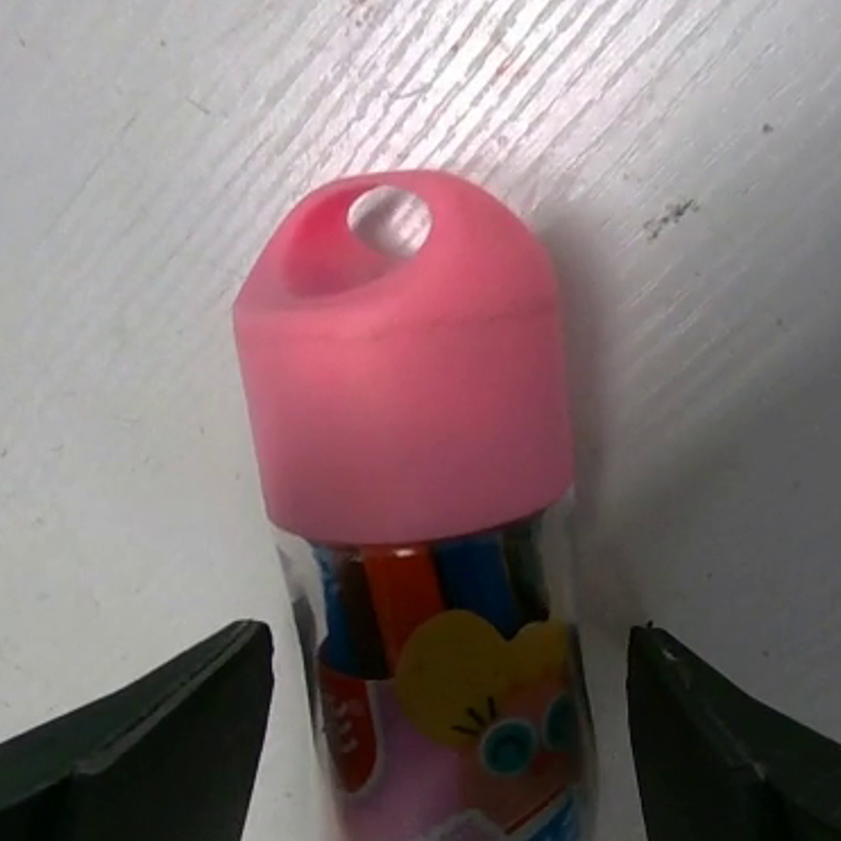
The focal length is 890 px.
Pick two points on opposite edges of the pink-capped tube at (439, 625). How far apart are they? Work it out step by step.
Real size ≈ 3.9 cm
Endpoints: (302, 639), (572, 612)
Size in pixels = √((572 - 302)² + (639 - 612)²) = 271 px
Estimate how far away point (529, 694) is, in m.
0.122
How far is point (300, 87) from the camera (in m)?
0.127
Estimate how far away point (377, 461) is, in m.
0.109
